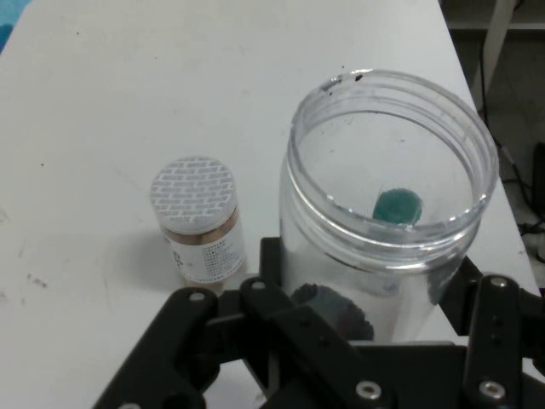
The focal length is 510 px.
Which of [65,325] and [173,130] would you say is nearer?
[65,325]

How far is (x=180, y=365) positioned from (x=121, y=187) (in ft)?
1.473

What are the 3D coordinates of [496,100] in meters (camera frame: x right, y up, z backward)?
(0.574, 0.267, -1.335)

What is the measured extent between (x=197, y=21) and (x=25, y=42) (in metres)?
0.231

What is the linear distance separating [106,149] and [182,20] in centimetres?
24.7

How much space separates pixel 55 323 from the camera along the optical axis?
45.2cm

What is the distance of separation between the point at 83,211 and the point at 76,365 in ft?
0.524

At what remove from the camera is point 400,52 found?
25.82 inches

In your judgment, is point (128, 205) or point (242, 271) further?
point (128, 205)

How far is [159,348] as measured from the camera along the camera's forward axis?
0.115 meters

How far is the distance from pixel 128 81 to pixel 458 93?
0.398 m

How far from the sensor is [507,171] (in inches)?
47.70

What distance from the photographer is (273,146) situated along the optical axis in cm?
56.7

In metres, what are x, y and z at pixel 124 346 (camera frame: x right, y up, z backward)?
(-0.125, -0.120, -0.437)

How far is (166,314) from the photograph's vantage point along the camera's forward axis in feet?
0.426

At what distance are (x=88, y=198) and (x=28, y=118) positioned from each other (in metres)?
0.154

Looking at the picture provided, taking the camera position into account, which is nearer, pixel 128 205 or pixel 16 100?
pixel 128 205

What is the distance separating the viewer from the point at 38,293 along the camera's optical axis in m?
0.470

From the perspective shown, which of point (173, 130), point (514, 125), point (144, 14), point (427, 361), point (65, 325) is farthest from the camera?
point (514, 125)

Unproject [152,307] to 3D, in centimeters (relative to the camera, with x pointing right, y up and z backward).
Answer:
(-10.7, -9.1, -45.7)

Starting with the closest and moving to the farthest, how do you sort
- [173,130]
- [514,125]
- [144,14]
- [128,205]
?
[128,205] < [173,130] < [144,14] < [514,125]

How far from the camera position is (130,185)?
1.773 feet

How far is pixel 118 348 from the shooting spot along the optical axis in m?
0.435
